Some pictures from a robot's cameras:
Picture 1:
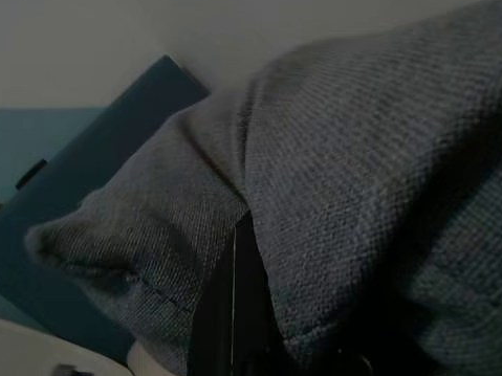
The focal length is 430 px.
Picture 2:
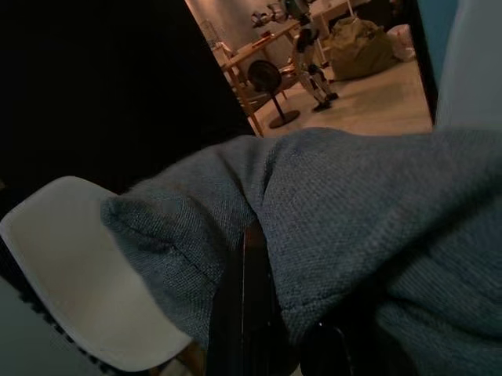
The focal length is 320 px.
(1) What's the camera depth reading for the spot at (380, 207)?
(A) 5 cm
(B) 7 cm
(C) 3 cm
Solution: B
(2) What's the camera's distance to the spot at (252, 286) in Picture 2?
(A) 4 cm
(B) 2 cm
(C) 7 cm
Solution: C
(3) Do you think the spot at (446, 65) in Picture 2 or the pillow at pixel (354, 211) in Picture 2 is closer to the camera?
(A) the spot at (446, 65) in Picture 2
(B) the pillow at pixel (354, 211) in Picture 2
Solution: B
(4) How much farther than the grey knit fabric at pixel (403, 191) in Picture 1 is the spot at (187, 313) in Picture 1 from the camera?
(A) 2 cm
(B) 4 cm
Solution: B
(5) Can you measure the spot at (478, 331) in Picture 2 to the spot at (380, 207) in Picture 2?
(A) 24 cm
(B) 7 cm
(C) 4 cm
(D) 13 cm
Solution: C
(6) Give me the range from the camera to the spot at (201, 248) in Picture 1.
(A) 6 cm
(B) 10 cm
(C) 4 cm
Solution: B
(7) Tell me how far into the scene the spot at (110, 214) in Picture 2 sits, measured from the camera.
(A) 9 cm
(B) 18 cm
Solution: A
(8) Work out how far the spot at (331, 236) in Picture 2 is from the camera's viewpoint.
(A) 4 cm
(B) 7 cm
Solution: B
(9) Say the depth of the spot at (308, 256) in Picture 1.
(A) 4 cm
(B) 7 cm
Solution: B
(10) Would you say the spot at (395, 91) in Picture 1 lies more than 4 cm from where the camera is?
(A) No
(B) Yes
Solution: B
